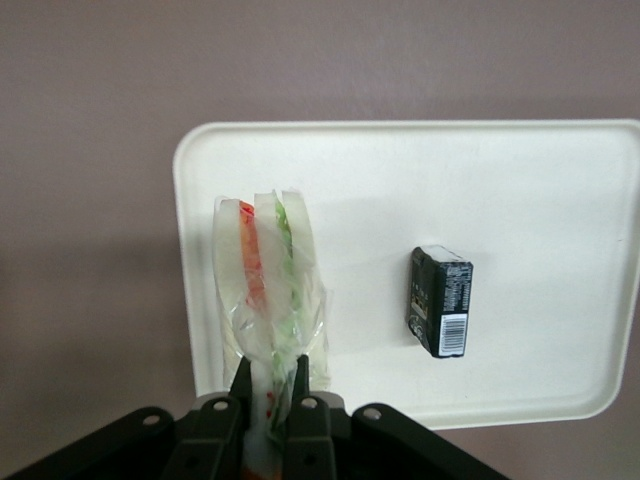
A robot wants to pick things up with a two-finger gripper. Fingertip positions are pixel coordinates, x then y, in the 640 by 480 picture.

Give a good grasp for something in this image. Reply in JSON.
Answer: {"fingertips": [[397, 274], [474, 319]]}

